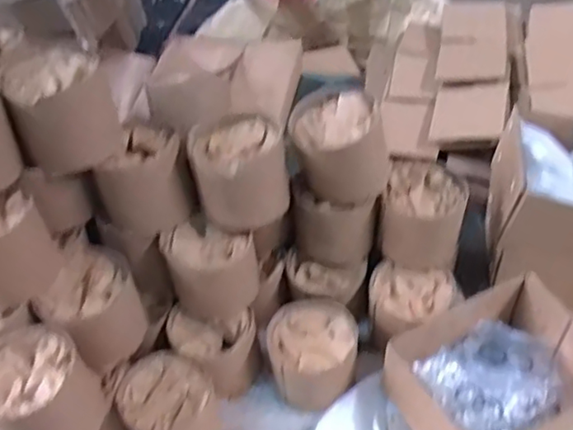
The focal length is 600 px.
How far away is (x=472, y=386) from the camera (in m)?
0.58

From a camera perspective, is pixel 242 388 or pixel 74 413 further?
pixel 242 388

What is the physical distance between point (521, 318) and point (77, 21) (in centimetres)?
80.5

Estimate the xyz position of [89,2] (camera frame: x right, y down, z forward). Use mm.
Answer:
(-309, -330, 1007)

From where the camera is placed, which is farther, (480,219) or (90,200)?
(480,219)

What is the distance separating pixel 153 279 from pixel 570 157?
0.48 m

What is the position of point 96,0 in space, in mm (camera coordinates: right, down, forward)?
(-306, -342, 1033)

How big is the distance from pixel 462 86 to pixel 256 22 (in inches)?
25.64

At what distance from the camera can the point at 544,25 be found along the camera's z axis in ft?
2.94

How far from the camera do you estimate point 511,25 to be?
91.8 cm

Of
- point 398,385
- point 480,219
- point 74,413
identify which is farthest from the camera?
point 480,219

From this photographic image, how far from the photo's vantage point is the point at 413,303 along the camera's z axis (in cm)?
63.9

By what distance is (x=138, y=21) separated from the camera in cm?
119.0

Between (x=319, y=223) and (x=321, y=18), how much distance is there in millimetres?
973

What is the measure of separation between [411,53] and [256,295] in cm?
50.0

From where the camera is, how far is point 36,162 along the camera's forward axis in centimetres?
59.5

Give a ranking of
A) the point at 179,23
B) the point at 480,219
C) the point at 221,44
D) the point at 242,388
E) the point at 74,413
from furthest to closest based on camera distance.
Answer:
the point at 179,23 → the point at 221,44 → the point at 480,219 → the point at 242,388 → the point at 74,413

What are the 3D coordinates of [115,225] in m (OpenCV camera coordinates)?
(-0.175, 0.013, 0.630)

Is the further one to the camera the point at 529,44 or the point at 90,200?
the point at 529,44

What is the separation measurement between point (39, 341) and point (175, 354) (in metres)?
0.13

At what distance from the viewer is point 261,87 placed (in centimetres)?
98.3

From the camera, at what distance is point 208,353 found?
0.63 meters

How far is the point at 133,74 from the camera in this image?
0.90 m
